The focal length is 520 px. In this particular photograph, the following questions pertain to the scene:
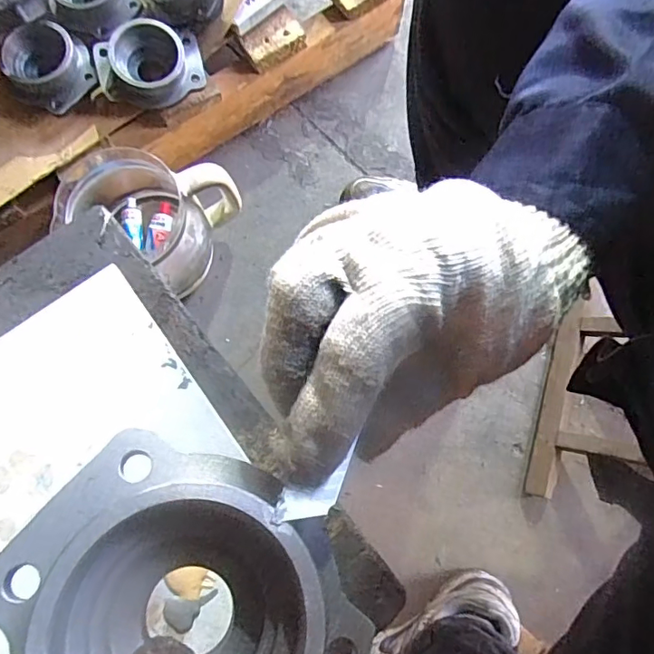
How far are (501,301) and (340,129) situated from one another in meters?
0.688

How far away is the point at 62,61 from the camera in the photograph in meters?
0.628

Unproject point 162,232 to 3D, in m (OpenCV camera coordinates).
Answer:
(-0.216, -0.124, 0.683)

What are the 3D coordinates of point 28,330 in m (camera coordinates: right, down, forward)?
(-0.249, 0.003, 0.432)

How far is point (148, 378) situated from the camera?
424mm

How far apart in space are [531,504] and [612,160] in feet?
1.925

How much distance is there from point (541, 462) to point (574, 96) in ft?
1.855

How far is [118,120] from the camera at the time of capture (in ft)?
2.155

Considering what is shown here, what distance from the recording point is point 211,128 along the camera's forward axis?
2.429ft

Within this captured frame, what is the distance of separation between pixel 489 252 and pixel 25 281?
41.9cm

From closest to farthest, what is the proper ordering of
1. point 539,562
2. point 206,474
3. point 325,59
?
point 206,474
point 539,562
point 325,59

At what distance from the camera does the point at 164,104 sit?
2.122 feet

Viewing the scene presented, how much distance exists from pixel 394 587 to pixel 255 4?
687mm

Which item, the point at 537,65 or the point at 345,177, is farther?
the point at 345,177

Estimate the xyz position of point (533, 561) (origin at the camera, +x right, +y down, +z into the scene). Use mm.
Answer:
(265, 300, 673)

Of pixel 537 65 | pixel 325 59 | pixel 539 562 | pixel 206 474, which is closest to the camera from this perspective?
pixel 206 474

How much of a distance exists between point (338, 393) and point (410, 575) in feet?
1.928

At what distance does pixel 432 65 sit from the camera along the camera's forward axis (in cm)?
35.6

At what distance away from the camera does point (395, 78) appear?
0.820 m

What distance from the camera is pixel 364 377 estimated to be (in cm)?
15.9

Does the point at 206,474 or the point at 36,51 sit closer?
the point at 206,474

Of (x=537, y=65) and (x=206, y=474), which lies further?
(x=537, y=65)

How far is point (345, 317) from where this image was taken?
0.163 meters
